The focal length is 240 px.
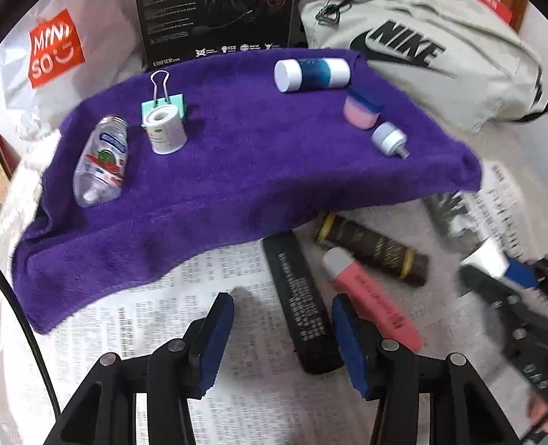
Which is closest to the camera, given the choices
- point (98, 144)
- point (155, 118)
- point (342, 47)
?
point (98, 144)

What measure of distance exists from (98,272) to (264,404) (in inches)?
4.44

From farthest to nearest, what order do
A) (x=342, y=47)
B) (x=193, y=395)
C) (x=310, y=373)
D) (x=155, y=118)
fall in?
(x=342, y=47)
(x=155, y=118)
(x=310, y=373)
(x=193, y=395)

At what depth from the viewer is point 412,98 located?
256 mm

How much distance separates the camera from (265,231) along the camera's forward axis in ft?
0.439

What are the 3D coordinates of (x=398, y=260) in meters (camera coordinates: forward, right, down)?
(0.127, 0.073, 0.021)

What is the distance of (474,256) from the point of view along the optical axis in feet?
0.404

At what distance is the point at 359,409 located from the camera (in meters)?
0.091

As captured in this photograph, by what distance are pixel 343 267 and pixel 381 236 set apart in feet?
0.112

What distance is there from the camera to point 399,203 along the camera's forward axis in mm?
158

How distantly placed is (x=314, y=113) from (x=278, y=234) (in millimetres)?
132

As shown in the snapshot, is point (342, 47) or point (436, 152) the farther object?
point (342, 47)

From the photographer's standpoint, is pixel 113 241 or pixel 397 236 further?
pixel 397 236

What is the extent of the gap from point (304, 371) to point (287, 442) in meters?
0.041

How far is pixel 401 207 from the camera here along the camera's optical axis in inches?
6.20

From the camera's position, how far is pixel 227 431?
0.274 ft

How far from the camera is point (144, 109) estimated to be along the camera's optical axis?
18.2 cm

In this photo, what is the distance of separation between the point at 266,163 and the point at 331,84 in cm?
13.4

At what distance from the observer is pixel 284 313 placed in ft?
0.373

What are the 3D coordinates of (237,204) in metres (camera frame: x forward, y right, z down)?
(0.113, -0.017, -0.009)

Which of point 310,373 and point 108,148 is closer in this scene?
point 310,373

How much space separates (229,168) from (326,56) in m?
0.197

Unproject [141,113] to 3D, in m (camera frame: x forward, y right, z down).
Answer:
(0.202, -0.137, -0.114)
